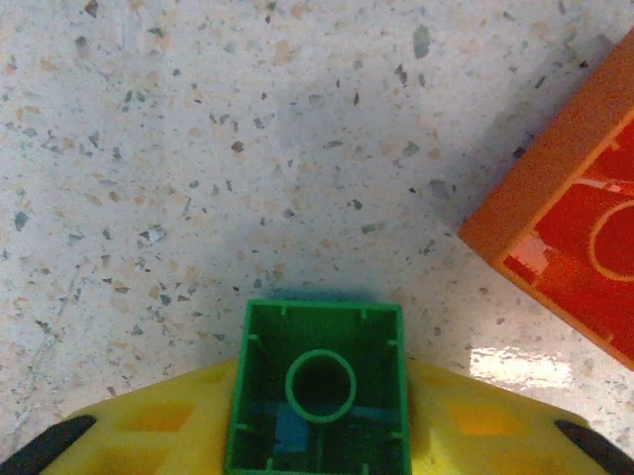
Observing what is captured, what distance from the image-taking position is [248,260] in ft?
0.284

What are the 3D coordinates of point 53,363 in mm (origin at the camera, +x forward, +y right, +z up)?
(98, -67, -32)

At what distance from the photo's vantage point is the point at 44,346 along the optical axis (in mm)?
96

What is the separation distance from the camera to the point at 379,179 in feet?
0.262

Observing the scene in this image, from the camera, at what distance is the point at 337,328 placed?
0.078m

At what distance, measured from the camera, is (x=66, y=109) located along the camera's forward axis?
8.0 cm

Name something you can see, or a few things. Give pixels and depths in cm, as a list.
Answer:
- green lego (319, 388): 8.3 cm

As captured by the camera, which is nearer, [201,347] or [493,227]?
[493,227]

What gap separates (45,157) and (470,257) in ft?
0.311

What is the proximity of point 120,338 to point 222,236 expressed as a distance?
38 mm

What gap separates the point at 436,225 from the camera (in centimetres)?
8.2

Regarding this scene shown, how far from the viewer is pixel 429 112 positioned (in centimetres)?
7.6

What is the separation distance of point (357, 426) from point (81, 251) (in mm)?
72

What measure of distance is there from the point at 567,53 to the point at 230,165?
0.225ft

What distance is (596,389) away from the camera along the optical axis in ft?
0.293

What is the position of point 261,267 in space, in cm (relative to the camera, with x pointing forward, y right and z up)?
(8.7, -1.3, -0.7)
